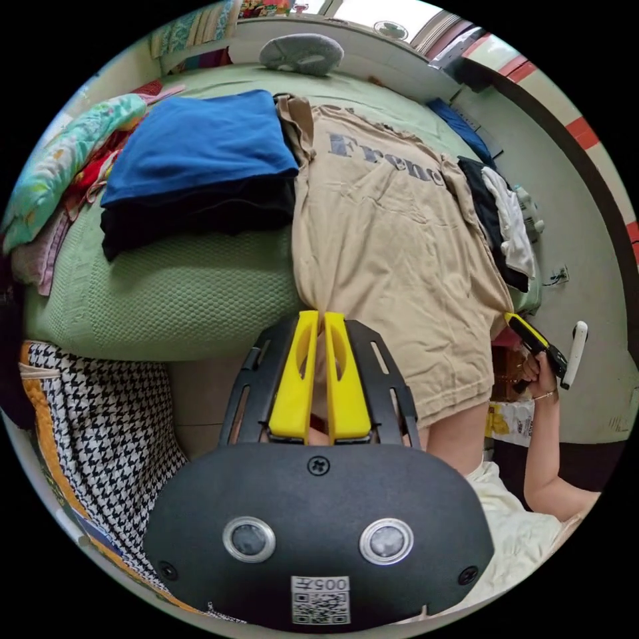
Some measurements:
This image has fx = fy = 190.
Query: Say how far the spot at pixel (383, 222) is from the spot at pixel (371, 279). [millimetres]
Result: roughly 112 millimetres
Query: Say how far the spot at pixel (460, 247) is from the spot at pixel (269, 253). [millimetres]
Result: roughly 390 millimetres
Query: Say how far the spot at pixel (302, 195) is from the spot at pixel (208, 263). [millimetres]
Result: roughly 162 millimetres
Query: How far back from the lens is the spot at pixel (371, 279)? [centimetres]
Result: roughly 25.5 centimetres
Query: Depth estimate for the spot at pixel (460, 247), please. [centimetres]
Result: roughly 32.1 centimetres
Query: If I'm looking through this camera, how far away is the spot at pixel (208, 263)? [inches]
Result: roughly 8.2 inches
